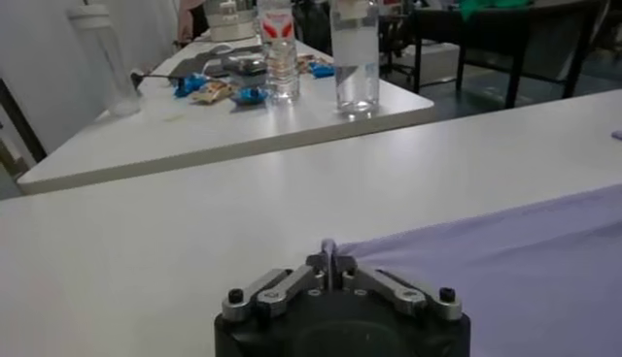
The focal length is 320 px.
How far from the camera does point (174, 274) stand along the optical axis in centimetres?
23.5

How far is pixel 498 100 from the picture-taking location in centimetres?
277.5

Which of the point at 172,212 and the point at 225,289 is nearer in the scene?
the point at 225,289

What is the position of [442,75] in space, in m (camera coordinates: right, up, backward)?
(1.445, 1.192, -3.506)

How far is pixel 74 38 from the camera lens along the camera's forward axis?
196.3 cm

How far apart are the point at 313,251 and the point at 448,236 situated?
111 millimetres

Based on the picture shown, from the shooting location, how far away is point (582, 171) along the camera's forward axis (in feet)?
0.96

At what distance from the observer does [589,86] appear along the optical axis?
9.284 feet

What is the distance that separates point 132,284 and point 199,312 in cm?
6.4

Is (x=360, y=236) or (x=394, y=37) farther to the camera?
(x=394, y=37)

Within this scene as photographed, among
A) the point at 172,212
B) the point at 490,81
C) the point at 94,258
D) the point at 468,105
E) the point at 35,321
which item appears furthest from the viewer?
the point at 490,81

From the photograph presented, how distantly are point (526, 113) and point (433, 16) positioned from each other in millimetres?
2463

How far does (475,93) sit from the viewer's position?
2992 mm

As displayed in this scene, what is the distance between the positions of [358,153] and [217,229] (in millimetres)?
182

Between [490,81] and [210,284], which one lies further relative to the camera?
[490,81]

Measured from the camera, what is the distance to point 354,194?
30.2cm

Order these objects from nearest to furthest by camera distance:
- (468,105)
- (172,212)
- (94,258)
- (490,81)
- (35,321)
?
(35,321), (94,258), (172,212), (468,105), (490,81)

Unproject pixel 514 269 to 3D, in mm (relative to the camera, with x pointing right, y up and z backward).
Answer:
(151, -64, -237)

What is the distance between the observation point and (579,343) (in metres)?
0.19

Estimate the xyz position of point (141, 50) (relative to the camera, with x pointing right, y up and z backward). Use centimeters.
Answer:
(-165.7, 129.4, -310.0)

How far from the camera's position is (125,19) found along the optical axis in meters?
2.85

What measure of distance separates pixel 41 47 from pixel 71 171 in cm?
178.4

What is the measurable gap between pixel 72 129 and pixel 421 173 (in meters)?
2.09
